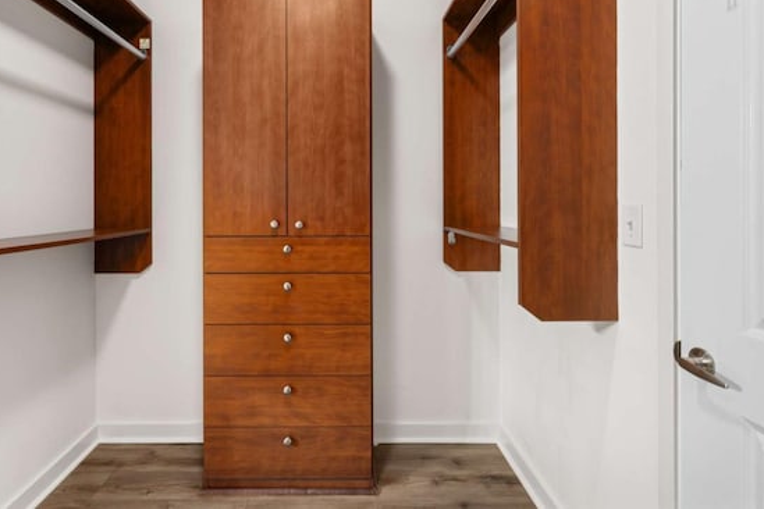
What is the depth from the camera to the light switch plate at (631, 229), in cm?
137.6
